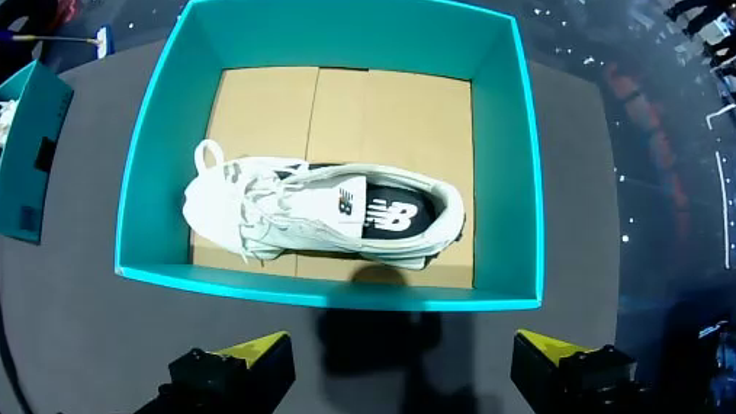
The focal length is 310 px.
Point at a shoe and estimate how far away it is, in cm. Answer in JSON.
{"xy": [259, 208], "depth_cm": 24.4}
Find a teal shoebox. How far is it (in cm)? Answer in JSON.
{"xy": [291, 26], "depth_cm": 28.2}
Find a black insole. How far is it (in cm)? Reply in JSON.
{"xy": [398, 212], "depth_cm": 30.5}
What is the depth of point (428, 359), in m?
0.349
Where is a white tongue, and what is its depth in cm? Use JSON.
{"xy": [336, 201], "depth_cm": 25.4}
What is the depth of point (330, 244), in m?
0.249
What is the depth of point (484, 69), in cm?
34.4
